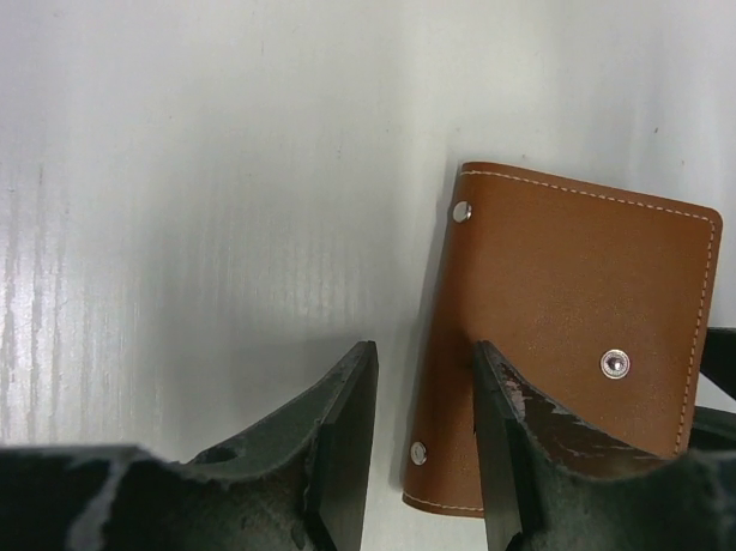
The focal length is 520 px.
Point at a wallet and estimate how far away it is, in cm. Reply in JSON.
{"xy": [579, 266], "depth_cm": 15.8}
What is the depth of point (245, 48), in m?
0.135
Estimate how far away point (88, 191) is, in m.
0.119
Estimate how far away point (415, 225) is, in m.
0.161
